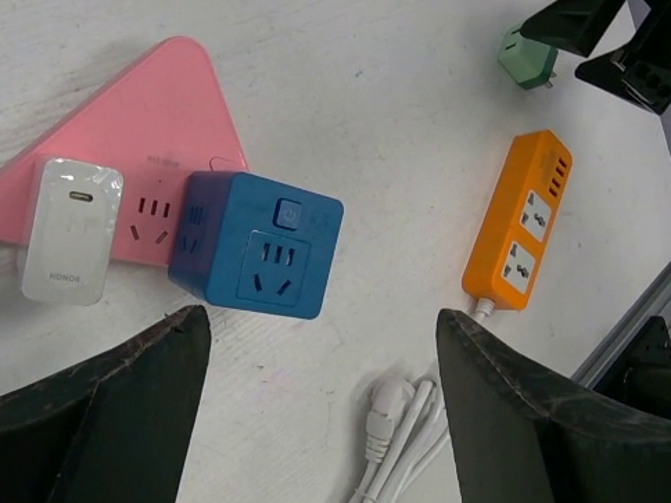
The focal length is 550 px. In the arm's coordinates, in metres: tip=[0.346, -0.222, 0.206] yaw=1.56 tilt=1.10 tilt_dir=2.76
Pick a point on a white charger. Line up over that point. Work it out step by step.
White charger: at (65, 262)
Spot straight below the gripper: (136, 315)
Offset right in the image: about -0.049 m
Offset up in the image: about 0.020 m
Image right, in the arm's axes = (cos(yaw), sin(yaw)) = (cos(1.56), sin(1.56)) = (0.011, 1.000)
Image up, in the arm's axes = (-sin(yaw), cos(yaw)) = (-1.000, 0.011)
Move = offset right * image right + offset up * image up = -0.049 * (0.011, 1.000) + 0.020 * (-1.000, 0.011) = (-0.021, -0.049) m
Goal = tip + move = (0.346, -0.222) + (-0.021, -0.049) = (0.325, -0.271) m
Length of the move = sqrt((-0.021)^2 + (-0.049)^2) = 0.053 m
Lined up before the move (within 0.02 m)? 0.053 >= 0.02, so no
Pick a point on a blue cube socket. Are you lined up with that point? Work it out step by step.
Blue cube socket: at (257, 237)
Spot straight below the gripper: (136, 315)
Offset right in the image: about 0.025 m
Offset up in the image: about 0.034 m
Image right, in the arm's axes = (cos(yaw), sin(yaw)) = (cos(1.56), sin(1.56)) = (0.011, 1.000)
Image up, in the arm's axes = (-sin(yaw), cos(yaw)) = (-1.000, 0.011)
Move = offset right * image right + offset up * image up = 0.025 * (0.011, 1.000) + 0.034 * (-1.000, 0.011) = (-0.034, 0.025) m
Goal = tip + move = (0.346, -0.222) + (-0.034, 0.025) = (0.312, -0.197) m
Length of the move = sqrt((-0.034)^2 + 0.025^2) = 0.042 m
Lined up (within 0.02 m)? 0.042 >= 0.02, so no
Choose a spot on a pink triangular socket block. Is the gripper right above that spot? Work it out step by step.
Pink triangular socket block: at (158, 126)
Spot straight below the gripper: (136, 315)
Offset right in the image: about -0.005 m (as if seen from straight overhead; perspective puts the point's pixel right of the landing spot)
Offset up in the image: about 0.093 m
Image right, in the arm's axes = (cos(yaw), sin(yaw)) = (cos(1.56), sin(1.56)) = (0.011, 1.000)
Image up, in the arm's axes = (-sin(yaw), cos(yaw)) = (-1.000, 0.011)
Move = offset right * image right + offset up * image up = -0.005 * (0.011, 1.000) + 0.093 * (-1.000, 0.011) = (-0.093, -0.004) m
Goal = tip + move = (0.346, -0.222) + (-0.093, -0.004) = (0.253, -0.226) m
Length of the move = sqrt((-0.093)^2 + (-0.004)^2) = 0.093 m
Lined up (within 0.02 m)? 0.093 >= 0.02, so no
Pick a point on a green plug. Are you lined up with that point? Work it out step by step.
Green plug: at (527, 60)
Spot straight below the gripper: (136, 315)
Offset right in the image: about 0.307 m
Offset up in the image: about 0.217 m
Image right, in the arm's axes = (cos(yaw), sin(yaw)) = (cos(1.56), sin(1.56)) = (0.011, 1.000)
Image up, in the arm's axes = (-sin(yaw), cos(yaw)) = (-1.000, 0.011)
Move = offset right * image right + offset up * image up = 0.307 * (0.011, 1.000) + 0.217 * (-1.000, 0.011) = (-0.214, 0.309) m
Goal = tip + move = (0.346, -0.222) + (-0.214, 0.309) = (0.132, 0.087) m
Length of the move = sqrt((-0.214)^2 + 0.309^2) = 0.376 m
Lined up (within 0.02 m)? 0.376 >= 0.02, so no
